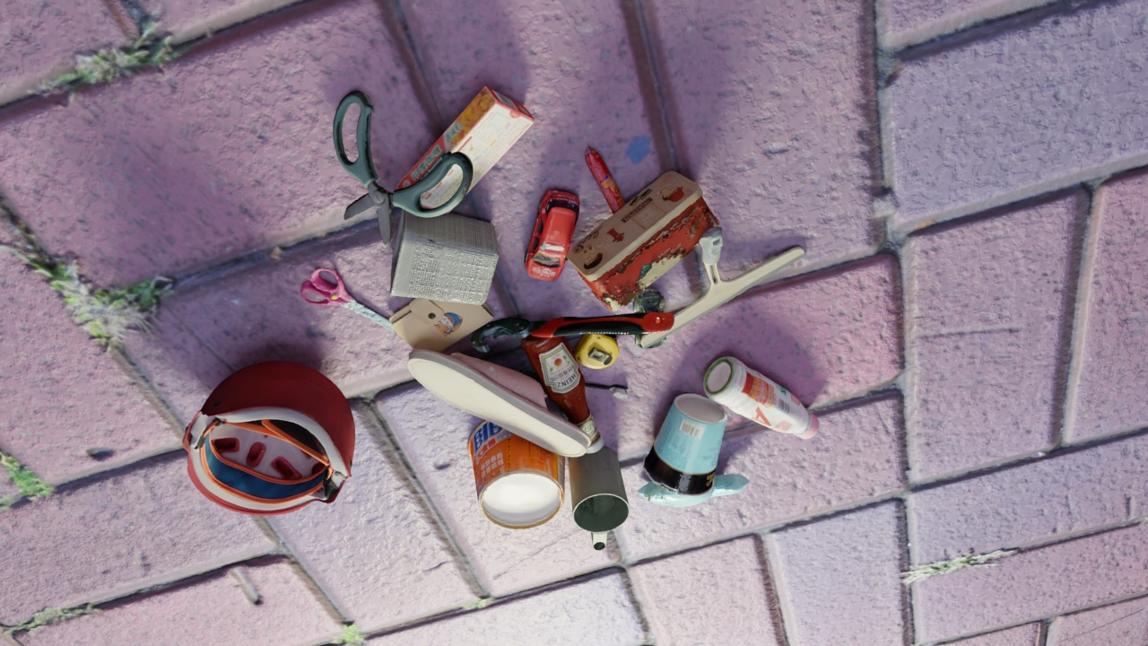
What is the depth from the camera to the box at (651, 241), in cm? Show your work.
Edges: (588, 287), (702, 191)
Physical span parallel to the image plane ~ 17.7 cm
Span in the image = sqrt((702 - 588)**2 + (287 - 191)**2) = 149 px
Focal length ~ 820 px
Distance = focal length * physical span / span in the image = 820 * 17.7 / 149 = 97.4 cm
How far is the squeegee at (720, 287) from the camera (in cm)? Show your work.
Edges: (639, 345), (800, 246)
Physical span parallel to the image plane ~ 22.5 cm
Span in the image = sqrt((800 - 639)**2 + (345 - 246)**2) = 189 px
Distance = focal length * physical span / span in the image = 820 * 22.5 / 189 = 97.6 cm
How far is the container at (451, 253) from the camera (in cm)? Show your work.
Edges: (392, 258), (498, 258)
Physical span parallel to the image plane ~ 12.6 cm
Span in the image = 498 - 392 = 106 px
Distance = focal length * physical span / span in the image = 820 * 12.6 / 106 = 97.5 cm
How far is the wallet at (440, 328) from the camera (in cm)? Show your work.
Edges: (390, 316), (484, 324)
Physical span parallel to the image plane ~ 12.3 cm
Span in the image = sqrt((484 - 390)**2 + (324 - 316)**2) = 94 px
Distance = focal length * physical span / span in the image = 820 * 12.3 / 94 = 107.3 cm
